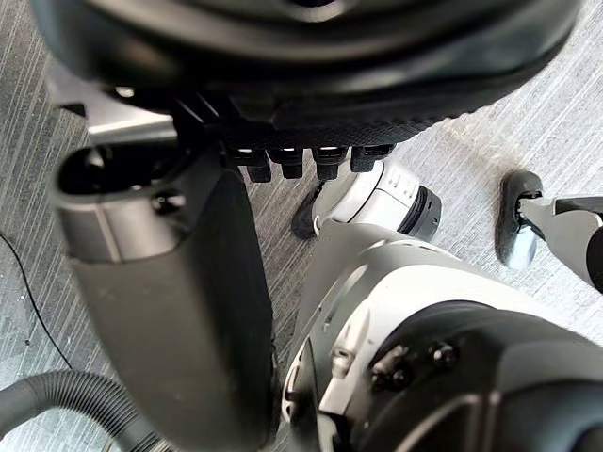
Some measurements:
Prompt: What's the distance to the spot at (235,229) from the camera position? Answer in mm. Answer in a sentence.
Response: The estimated depth of the spot at (235,229) from the camera is 68 millimeters.

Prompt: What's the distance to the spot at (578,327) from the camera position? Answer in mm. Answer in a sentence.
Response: The estimated depth of the spot at (578,327) from the camera is 617 millimeters.

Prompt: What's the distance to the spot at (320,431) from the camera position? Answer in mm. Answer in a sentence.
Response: The estimated depth of the spot at (320,431) from the camera is 85 millimeters.

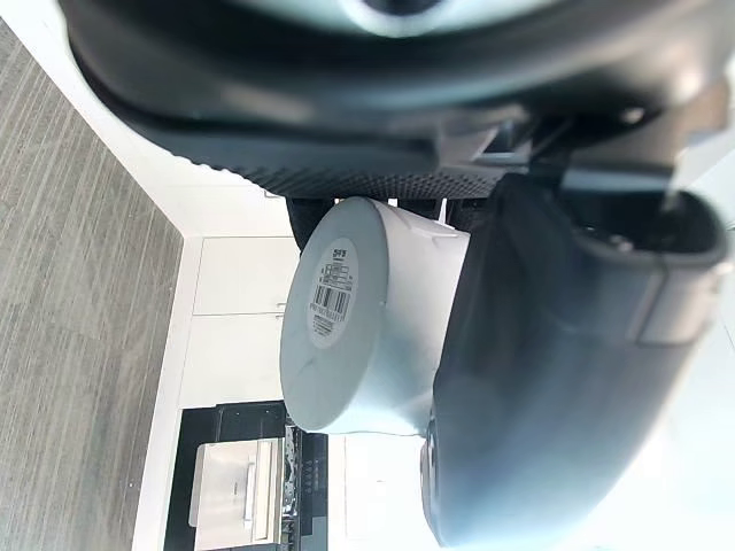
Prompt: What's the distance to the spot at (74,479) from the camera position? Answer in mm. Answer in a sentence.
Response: The estimated depth of the spot at (74,479) from the camera is 1039 millimeters.

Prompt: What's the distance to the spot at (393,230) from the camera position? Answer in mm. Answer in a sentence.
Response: The estimated depth of the spot at (393,230) from the camera is 80 millimeters.

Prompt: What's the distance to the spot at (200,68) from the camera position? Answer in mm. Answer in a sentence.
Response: The estimated depth of the spot at (200,68) from the camera is 43 millimeters.

